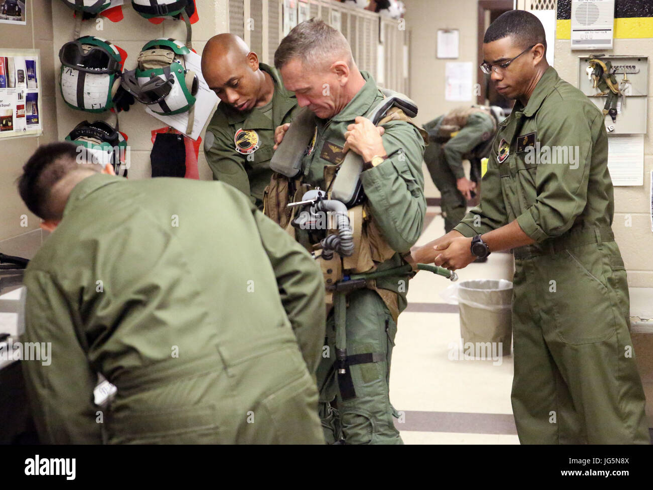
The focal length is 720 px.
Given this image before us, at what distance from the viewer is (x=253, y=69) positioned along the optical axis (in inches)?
114

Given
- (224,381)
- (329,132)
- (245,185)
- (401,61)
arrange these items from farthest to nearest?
1. (401,61)
2. (245,185)
3. (329,132)
4. (224,381)

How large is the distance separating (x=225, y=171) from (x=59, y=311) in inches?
64.1

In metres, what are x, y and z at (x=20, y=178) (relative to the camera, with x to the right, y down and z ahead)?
(-0.67, -0.15, 1.57)

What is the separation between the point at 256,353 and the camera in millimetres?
1449

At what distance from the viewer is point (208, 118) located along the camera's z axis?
3381 mm

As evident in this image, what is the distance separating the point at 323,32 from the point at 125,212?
3.48 ft

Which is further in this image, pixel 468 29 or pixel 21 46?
pixel 468 29

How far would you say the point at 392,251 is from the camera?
2207mm

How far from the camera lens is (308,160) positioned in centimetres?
234

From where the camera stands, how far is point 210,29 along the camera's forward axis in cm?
331

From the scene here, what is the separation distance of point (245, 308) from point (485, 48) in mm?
1550

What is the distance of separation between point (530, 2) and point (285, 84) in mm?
1389

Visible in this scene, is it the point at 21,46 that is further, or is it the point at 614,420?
the point at 21,46

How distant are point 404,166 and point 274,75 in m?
1.14

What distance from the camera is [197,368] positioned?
1.38 meters

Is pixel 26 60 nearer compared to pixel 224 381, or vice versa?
pixel 224 381

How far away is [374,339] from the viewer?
2182 millimetres

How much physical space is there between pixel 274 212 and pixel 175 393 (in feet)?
3.72

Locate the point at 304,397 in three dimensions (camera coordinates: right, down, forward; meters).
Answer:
(-0.05, 0.32, 1.52)

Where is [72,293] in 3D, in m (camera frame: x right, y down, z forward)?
(-0.47, 0.09, 1.34)

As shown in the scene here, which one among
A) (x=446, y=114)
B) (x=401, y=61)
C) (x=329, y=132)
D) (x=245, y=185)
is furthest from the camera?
(x=401, y=61)

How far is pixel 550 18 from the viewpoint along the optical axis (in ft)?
9.94
